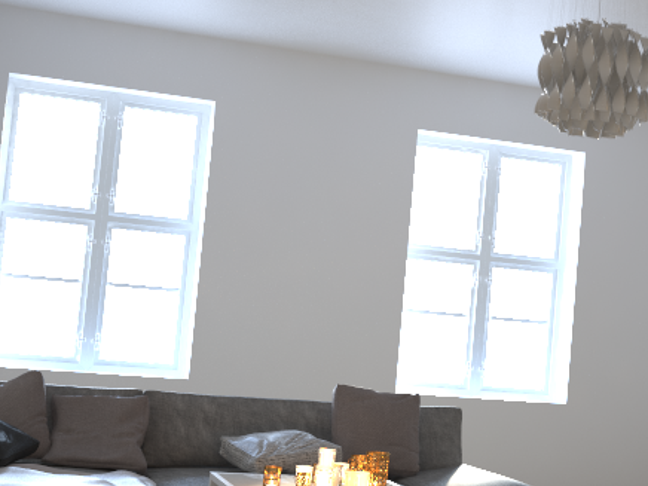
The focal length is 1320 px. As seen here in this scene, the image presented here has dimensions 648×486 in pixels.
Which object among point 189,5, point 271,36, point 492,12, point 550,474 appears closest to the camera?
point 492,12

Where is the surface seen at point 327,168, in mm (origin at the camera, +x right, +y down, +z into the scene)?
(28, -470, 8409)

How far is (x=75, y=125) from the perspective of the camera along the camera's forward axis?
832cm

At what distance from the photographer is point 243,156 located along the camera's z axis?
8.29 metres

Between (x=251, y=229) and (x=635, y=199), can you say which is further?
(x=635, y=199)

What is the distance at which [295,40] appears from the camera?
26.6ft

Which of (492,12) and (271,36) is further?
(271,36)

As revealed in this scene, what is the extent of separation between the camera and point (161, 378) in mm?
8121

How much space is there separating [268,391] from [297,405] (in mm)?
2275

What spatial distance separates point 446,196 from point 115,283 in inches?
87.8

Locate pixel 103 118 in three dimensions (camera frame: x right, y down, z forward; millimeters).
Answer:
(-1336, -764, 8304)

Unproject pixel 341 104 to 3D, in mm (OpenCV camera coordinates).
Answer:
(113, -880, 8446)

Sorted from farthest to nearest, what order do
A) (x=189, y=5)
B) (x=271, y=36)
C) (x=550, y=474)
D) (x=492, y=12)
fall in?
(x=550, y=474) → (x=271, y=36) → (x=189, y=5) → (x=492, y=12)

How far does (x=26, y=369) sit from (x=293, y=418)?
253 cm

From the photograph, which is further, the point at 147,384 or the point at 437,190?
the point at 437,190

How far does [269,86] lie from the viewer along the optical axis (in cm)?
835

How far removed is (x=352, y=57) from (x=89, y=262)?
2.06 metres

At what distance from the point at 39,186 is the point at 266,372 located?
177 centimetres

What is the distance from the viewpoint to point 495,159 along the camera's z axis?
8.90m

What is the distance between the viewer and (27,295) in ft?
26.9

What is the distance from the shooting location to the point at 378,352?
8441mm

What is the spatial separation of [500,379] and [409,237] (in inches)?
45.6

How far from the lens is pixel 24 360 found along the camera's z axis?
8140 mm
